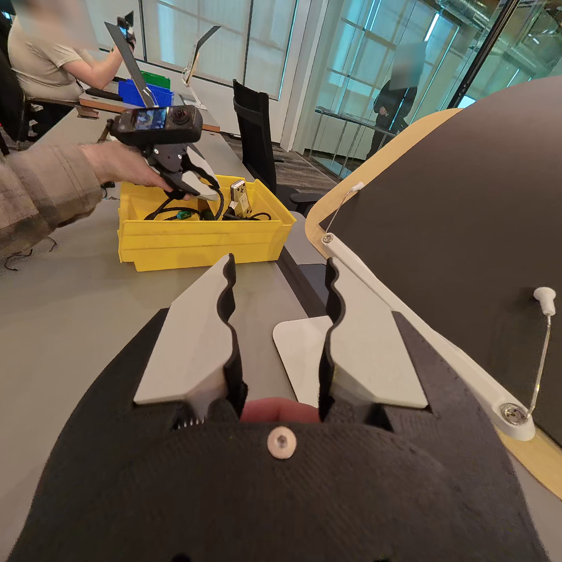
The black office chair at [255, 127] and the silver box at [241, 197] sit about 748 millimeters from each other.
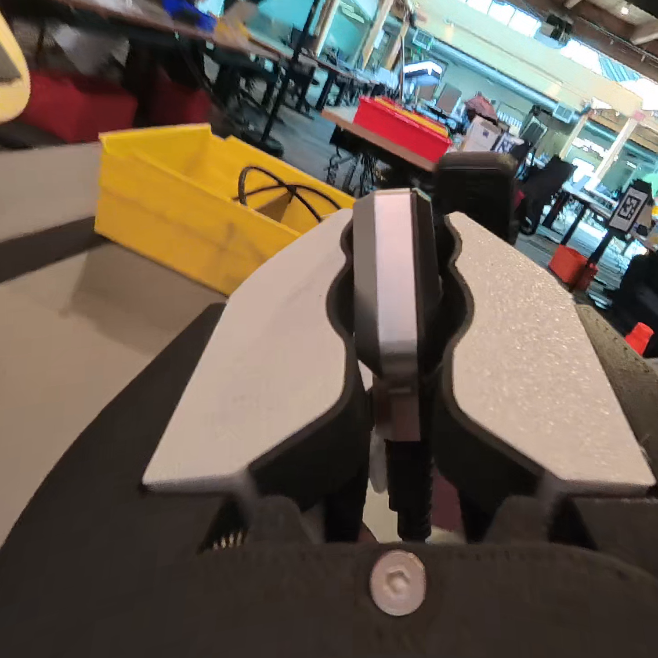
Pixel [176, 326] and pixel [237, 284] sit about 81 millimeters from each other.
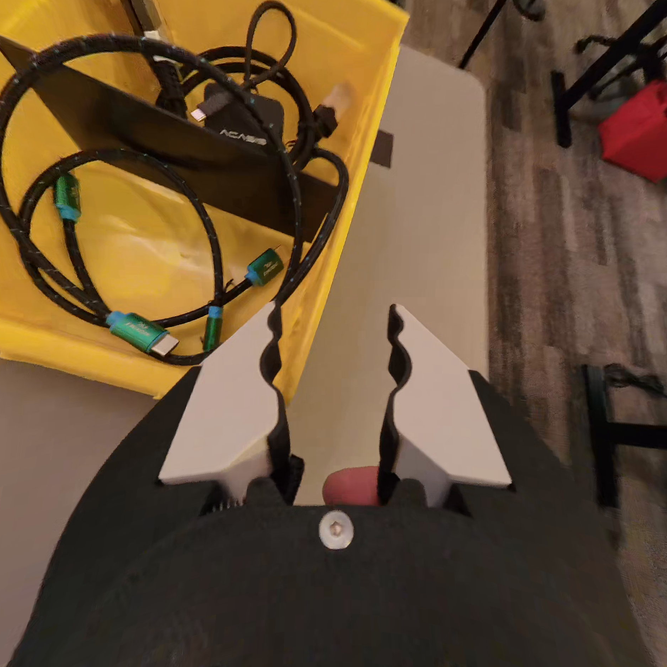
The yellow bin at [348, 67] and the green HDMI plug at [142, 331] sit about 259 millimeters from each other.
